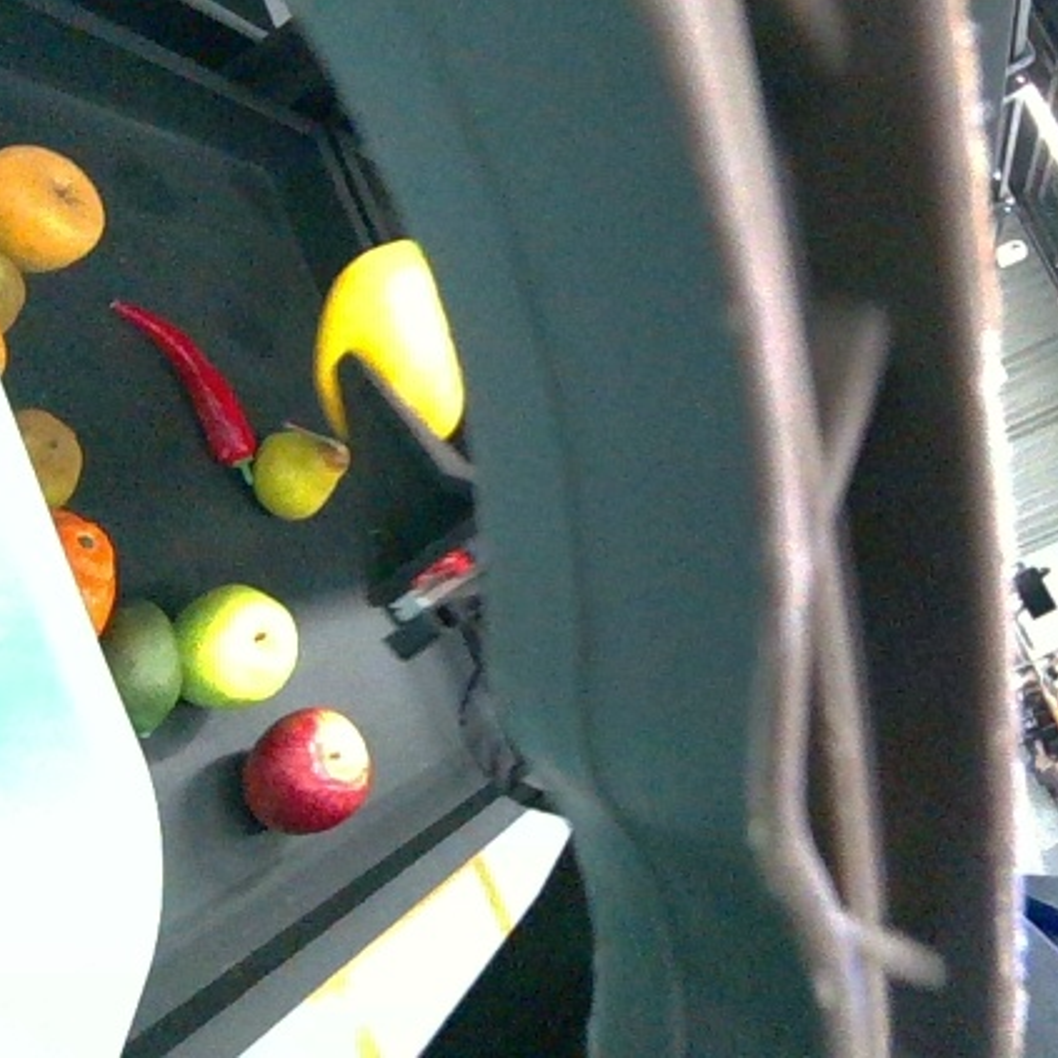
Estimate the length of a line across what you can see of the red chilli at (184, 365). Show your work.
True size ≈ 13.5 cm
Opposite edges: (147, 311), (250, 462)
Size in the image = √((250 - 147)² + (462 - 311)²) = 183 px
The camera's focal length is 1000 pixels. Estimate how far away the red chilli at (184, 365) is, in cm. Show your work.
Depth = focal length × true size / size in the image = 1000 × 13.5 / 183 = 73.8 cm
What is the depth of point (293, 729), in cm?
64.9
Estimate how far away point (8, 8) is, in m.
0.698
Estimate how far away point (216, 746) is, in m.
0.653
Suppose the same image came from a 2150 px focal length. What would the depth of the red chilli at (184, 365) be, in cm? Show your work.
Depth = focal length × true size / size in the image = 2150 × 13.5 / 183 = 158.6 cm
